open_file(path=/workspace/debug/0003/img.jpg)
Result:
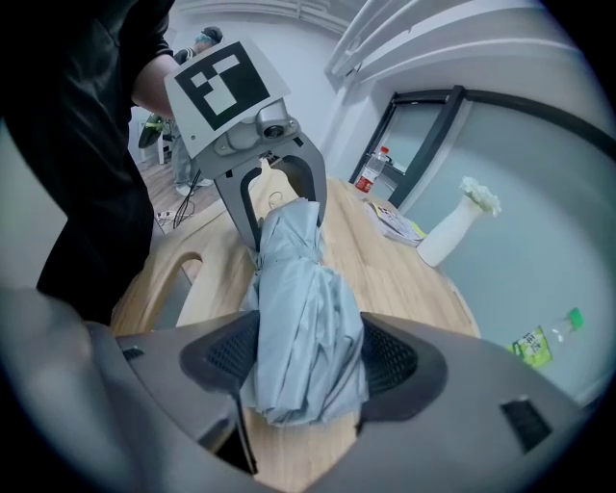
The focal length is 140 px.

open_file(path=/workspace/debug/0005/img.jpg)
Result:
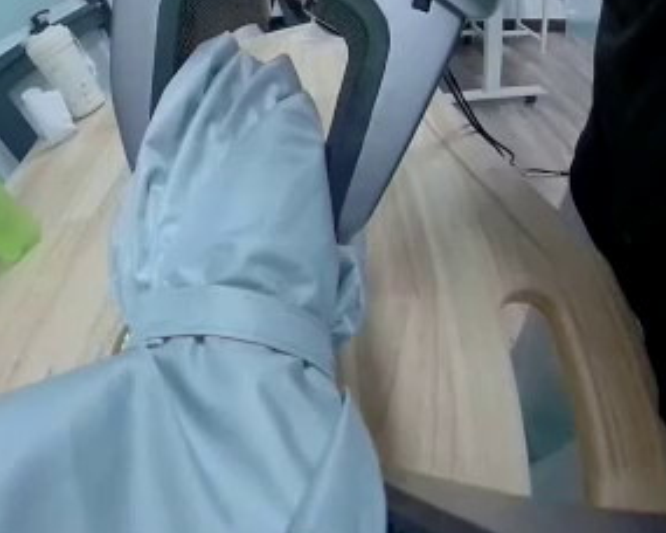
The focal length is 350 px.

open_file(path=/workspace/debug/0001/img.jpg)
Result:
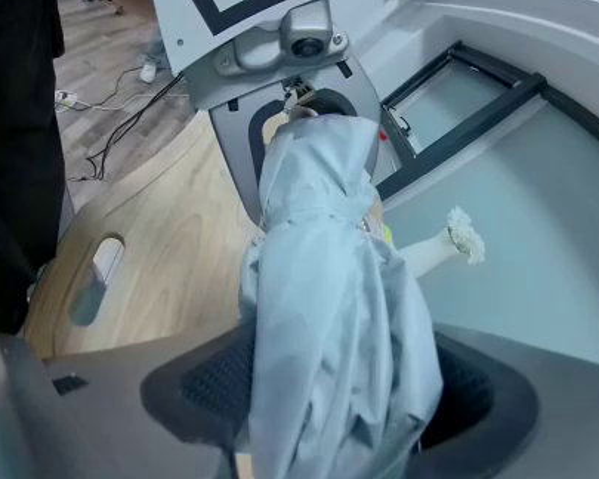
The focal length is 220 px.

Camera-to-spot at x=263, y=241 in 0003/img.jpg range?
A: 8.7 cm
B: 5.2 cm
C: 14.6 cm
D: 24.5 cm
C
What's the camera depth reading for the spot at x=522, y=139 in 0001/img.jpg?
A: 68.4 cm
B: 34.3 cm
A
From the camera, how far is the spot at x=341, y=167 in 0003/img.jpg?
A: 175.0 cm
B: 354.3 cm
A
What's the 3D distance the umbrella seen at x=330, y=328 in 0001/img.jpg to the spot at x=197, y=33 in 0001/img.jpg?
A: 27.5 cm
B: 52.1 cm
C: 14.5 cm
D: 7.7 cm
C
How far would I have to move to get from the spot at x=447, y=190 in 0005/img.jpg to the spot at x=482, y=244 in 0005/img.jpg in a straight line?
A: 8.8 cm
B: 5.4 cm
B
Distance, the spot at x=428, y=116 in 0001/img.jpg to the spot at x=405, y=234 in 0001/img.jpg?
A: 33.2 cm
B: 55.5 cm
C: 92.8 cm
C
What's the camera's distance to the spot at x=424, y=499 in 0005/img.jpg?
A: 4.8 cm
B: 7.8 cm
B
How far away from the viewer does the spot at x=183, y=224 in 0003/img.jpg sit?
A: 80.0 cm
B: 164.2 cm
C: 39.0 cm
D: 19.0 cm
D
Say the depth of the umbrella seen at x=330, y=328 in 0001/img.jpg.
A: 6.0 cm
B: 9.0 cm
B
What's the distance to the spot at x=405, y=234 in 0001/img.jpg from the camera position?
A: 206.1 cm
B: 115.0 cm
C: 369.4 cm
B
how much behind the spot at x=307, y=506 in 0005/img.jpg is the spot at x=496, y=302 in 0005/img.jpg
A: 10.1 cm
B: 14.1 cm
B
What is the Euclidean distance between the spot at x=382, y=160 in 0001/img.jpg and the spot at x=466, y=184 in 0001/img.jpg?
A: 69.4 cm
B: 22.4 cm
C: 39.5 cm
A
